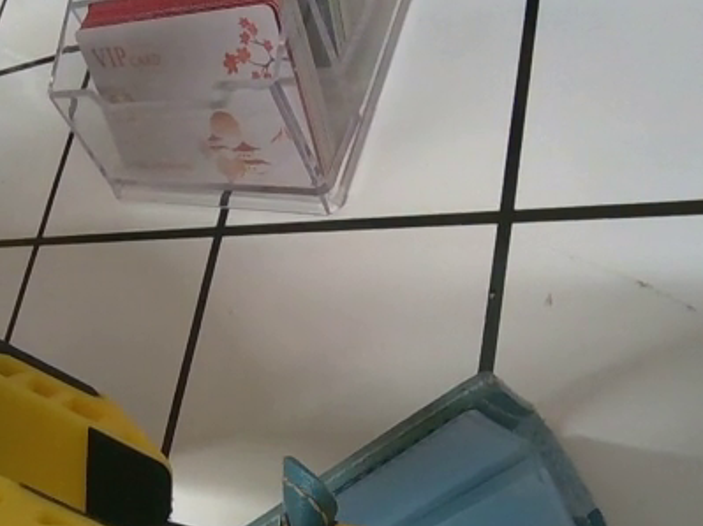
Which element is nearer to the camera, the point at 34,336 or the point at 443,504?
the point at 443,504

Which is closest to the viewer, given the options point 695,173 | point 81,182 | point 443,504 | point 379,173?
point 443,504

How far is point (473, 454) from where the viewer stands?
14.7cm

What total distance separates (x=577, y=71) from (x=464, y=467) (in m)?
0.119

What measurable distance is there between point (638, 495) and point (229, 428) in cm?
11.4

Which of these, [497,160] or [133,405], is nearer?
[497,160]

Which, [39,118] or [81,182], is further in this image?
[39,118]

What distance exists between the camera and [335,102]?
0.715 feet

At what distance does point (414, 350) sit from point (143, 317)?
0.105 m

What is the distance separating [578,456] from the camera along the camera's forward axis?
162 mm

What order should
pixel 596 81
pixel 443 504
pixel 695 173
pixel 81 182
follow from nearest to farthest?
pixel 443 504 < pixel 695 173 < pixel 596 81 < pixel 81 182

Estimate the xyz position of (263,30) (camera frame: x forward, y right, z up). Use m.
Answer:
(0.198, -0.025, 0.064)

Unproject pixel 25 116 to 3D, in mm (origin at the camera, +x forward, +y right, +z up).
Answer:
(332, -159, 71)

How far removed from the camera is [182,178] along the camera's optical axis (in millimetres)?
248

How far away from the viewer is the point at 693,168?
17.9 cm

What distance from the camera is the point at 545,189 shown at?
0.636ft

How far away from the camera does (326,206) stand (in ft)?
0.730

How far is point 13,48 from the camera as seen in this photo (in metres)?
0.364

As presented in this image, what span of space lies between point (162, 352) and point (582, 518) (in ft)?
0.474

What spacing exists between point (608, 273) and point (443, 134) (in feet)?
0.220

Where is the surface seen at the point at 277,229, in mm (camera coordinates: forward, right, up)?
(231, -25, 11)

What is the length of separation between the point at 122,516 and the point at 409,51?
16.8 cm

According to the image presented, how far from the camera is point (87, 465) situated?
151 millimetres
